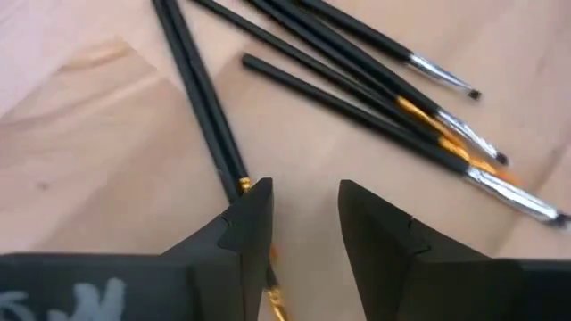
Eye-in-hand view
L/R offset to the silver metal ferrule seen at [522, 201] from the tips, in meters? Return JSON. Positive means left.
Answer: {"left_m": -0.093}
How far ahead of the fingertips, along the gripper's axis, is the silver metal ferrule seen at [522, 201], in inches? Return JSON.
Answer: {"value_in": 0.5}
